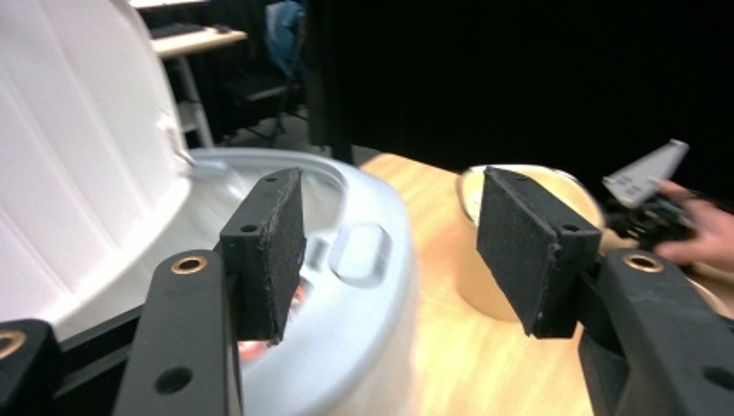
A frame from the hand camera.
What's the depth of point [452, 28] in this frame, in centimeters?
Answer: 130 cm
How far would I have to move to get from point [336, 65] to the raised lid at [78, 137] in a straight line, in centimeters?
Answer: 149 cm
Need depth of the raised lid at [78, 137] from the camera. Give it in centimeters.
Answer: 19 cm
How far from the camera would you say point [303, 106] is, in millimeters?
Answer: 2276 mm
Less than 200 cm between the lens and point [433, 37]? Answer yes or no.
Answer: yes
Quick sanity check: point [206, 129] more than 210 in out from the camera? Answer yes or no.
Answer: no
